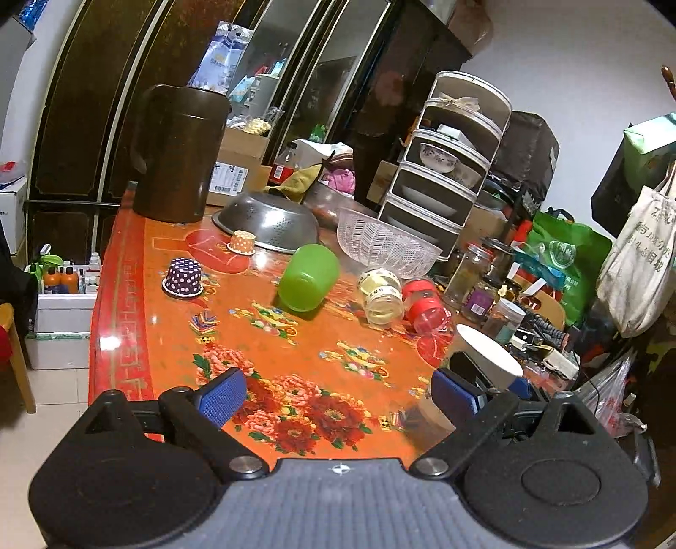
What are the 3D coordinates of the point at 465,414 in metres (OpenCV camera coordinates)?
(0.049, 0.044, 0.107)

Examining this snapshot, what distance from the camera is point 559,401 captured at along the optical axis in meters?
0.08

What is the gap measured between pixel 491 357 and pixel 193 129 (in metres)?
0.56

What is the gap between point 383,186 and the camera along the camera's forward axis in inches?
58.24

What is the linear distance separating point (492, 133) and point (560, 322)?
2.172 ft

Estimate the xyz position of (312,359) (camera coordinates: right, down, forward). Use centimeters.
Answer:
(-2.7, 6.4, 32.7)

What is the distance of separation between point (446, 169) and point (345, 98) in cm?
80.5

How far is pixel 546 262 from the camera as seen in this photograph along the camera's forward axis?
3.273ft

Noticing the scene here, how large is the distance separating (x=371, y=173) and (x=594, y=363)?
1.36 metres

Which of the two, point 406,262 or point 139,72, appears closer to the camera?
point 406,262

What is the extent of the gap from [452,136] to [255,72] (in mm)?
810

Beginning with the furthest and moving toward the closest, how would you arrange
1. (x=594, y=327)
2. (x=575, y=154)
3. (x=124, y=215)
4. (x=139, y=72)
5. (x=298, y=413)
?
(x=575, y=154) → (x=594, y=327) → (x=139, y=72) → (x=124, y=215) → (x=298, y=413)

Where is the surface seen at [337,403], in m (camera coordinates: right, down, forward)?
(0.000, 0.097, 0.283)

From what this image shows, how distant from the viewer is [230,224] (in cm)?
58.1

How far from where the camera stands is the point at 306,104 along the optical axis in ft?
3.81

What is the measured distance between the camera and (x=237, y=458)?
6.1cm

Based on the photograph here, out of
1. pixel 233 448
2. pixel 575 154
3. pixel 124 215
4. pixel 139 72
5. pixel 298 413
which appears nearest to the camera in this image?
pixel 233 448

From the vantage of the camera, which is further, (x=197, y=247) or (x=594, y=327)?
(x=594, y=327)

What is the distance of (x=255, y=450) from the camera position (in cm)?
20.1

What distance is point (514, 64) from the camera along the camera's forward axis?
1.21 meters

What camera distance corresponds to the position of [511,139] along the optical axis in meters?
1.05

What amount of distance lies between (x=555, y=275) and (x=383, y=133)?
106.8 cm

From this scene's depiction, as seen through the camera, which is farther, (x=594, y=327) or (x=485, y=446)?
(x=594, y=327)
